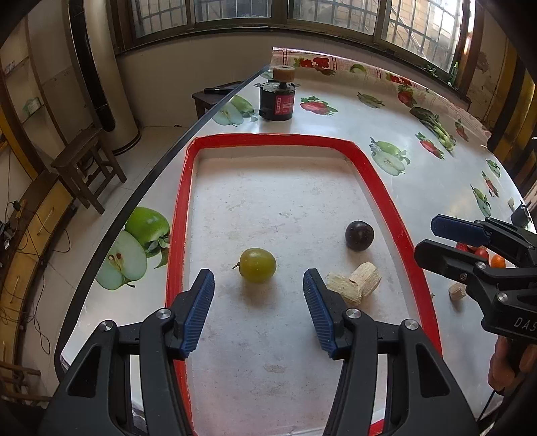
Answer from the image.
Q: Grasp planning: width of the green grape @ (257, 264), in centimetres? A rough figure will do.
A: Approx. 3 centimetres.
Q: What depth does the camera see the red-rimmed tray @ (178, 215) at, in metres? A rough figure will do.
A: Approx. 0.16 metres.
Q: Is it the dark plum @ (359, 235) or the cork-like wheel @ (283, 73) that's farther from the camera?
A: The cork-like wheel.
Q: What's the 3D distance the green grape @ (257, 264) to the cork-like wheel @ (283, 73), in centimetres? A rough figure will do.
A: Approx. 27 centimetres.
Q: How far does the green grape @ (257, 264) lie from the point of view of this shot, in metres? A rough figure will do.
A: Approx. 0.14 metres.
